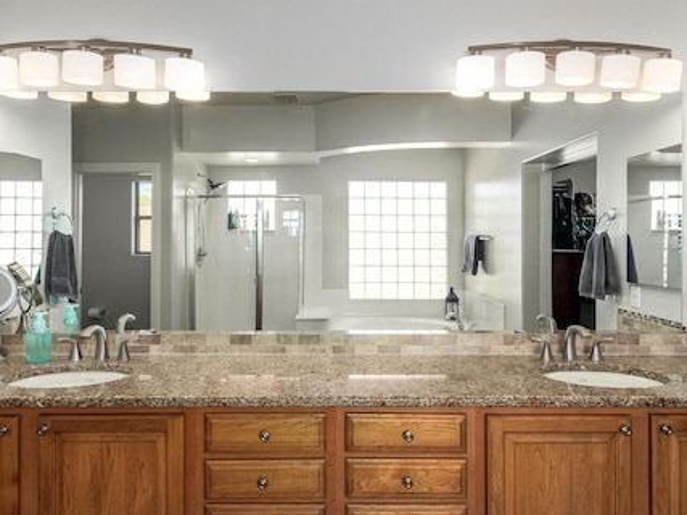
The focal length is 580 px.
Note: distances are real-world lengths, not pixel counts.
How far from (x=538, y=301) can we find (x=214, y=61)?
169 centimetres

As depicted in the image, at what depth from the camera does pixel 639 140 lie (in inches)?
95.2

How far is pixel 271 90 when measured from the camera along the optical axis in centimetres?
237

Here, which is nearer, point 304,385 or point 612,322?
point 304,385

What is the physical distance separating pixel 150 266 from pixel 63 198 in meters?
0.46

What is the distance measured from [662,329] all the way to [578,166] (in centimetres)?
76

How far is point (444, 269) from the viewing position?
2.44 metres

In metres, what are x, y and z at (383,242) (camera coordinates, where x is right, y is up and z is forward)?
(0.17, 0.07, 2.43)

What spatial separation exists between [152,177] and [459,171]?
1.30 metres

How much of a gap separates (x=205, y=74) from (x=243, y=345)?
114 centimetres

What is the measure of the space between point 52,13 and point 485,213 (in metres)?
1.98

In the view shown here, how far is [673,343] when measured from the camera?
2438 mm

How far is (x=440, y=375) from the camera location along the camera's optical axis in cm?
213

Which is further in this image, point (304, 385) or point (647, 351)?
point (647, 351)

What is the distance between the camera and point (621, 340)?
246 centimetres

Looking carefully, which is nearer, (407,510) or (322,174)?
(407,510)

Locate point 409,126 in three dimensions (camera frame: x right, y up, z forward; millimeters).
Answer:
(278, 556, 2419)

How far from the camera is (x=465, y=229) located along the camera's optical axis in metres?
2.43

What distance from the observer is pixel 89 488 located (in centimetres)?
183

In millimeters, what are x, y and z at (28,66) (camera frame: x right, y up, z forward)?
(-1246, 753, 2225)

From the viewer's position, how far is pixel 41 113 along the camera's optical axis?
7.82ft
